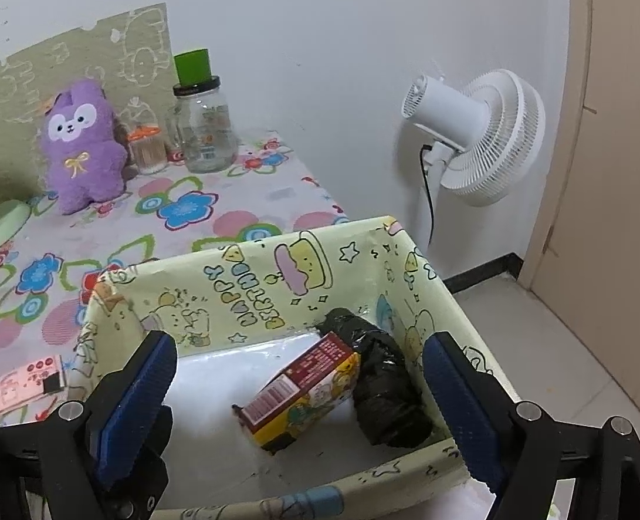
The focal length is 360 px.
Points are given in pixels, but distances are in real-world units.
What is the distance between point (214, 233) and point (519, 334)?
3.684 ft

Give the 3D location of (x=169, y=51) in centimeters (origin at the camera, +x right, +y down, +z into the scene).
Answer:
(-25.7, -35.7, 50.9)

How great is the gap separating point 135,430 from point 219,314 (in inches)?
6.15

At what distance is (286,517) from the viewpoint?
9.9 centimetres

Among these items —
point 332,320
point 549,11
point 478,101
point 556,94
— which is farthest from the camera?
point 556,94

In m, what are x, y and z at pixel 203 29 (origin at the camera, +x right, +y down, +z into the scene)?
(-0.196, -0.396, 0.506)

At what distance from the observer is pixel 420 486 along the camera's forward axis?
0.373 feet

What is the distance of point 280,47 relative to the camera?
57.4 centimetres

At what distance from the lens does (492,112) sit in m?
0.580

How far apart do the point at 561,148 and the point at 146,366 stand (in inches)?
47.31

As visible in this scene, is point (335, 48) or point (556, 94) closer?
point (335, 48)

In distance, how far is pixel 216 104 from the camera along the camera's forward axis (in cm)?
47.3

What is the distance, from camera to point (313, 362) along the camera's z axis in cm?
19.2

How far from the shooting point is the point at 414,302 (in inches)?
7.85

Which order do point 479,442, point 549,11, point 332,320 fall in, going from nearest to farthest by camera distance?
1. point 479,442
2. point 332,320
3. point 549,11

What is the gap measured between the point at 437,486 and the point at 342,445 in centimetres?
7.9

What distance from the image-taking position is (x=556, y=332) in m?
1.083

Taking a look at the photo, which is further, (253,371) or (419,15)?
(419,15)

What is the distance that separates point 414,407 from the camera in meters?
0.175

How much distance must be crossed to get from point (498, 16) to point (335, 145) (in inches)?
21.43

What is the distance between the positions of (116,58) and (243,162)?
30.4 centimetres

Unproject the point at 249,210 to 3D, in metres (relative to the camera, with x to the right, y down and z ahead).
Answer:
(-0.086, -0.059, 0.429)

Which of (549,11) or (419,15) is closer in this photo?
(419,15)
